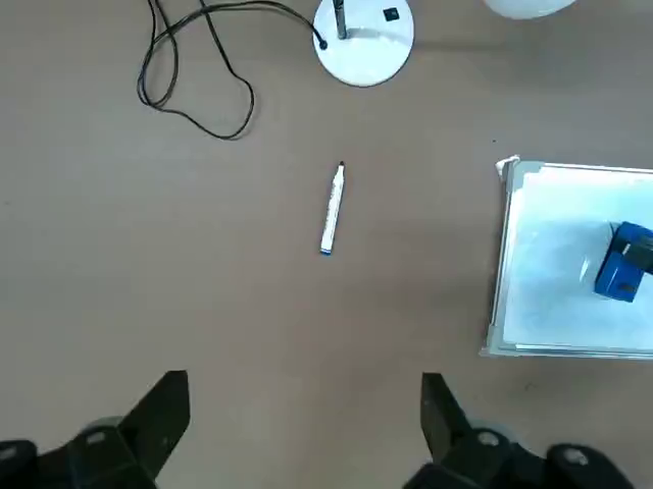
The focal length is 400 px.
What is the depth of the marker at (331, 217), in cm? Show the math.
True size ~ 13.6 cm
Edges: (324, 254), (342, 162)
Apparent size = sqrt((342 - 324)**2 + (254 - 162)**2) = 94 px
Depth = focal length * true size / apparent size = 400 * 13.6 / 94 = 57.9 cm
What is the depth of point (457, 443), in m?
0.096
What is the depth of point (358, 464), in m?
0.644
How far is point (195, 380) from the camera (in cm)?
61.8
